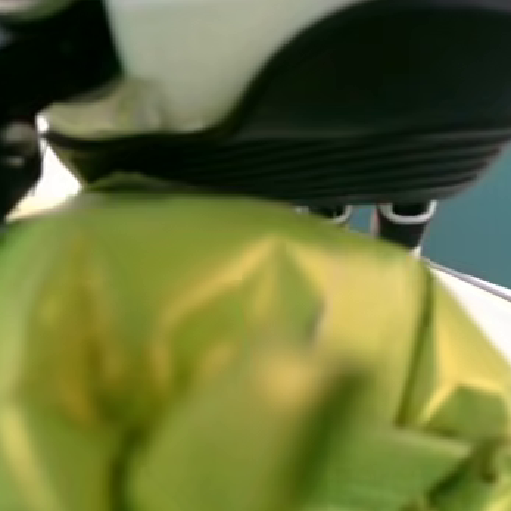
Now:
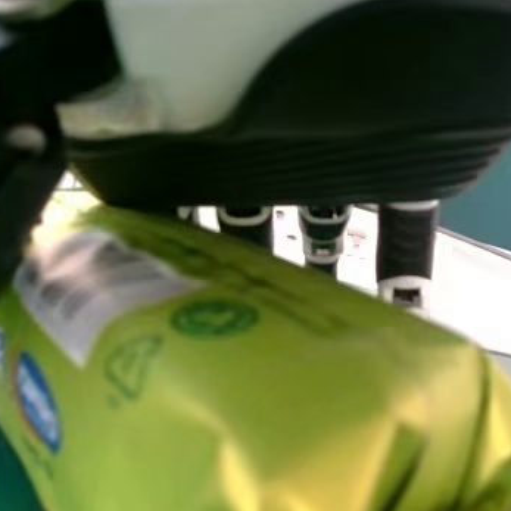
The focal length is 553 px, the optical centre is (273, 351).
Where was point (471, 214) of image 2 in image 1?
[433, 238]
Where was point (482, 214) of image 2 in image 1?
[443, 238]
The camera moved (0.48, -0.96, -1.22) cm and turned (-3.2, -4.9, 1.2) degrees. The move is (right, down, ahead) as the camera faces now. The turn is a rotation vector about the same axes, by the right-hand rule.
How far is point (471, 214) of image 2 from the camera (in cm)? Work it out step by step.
Same point in image 1: (433, 238)
Lens distortion: too large to triangulate
Depth ≈ 54.1 cm
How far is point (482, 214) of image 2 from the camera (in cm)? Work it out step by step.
Same point in image 1: (443, 238)
Lens distortion: too large to triangulate
Depth ≈ 54.3 cm
